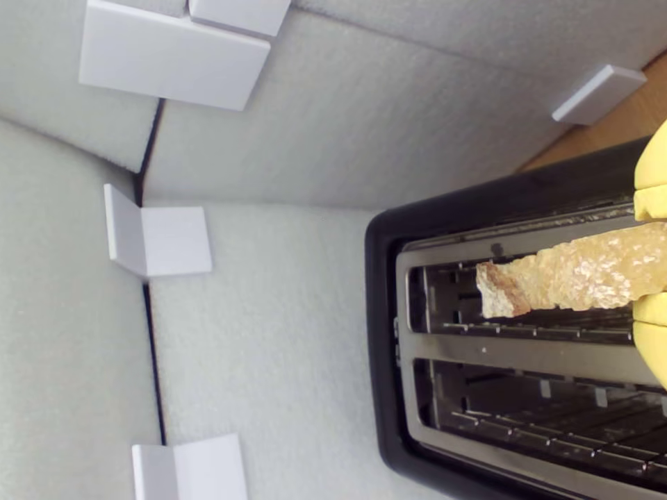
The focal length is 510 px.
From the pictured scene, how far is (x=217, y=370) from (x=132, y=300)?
0.107 meters

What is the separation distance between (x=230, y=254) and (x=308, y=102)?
0.651ft

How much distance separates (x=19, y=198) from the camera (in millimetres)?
414

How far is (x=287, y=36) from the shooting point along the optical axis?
40.8 cm

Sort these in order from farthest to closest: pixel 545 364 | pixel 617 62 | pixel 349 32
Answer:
pixel 617 62, pixel 349 32, pixel 545 364

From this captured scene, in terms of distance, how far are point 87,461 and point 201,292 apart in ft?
0.687

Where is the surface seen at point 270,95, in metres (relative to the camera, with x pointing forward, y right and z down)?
(0.465, -0.056, -0.138)

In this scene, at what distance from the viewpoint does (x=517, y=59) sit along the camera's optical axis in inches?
18.81

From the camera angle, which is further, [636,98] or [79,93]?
[636,98]

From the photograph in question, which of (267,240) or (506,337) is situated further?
(267,240)

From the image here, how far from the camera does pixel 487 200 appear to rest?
0.372 metres

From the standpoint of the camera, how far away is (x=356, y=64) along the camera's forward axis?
44.7 cm

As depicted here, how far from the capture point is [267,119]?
1.616 ft

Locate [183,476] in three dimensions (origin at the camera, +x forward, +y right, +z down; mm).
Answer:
(457, -132, 199)

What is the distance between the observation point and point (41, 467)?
0.336 meters

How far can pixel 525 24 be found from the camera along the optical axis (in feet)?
1.444

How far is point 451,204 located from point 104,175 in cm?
33.9

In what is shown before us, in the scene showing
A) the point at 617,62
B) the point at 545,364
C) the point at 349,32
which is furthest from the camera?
the point at 617,62

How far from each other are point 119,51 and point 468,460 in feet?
1.350

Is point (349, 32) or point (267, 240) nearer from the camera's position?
point (349, 32)

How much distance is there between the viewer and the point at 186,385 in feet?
1.650

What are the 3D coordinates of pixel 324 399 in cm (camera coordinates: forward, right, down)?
(54.7, -1.0, 16.0)

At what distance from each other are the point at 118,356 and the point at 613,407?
1.341 ft
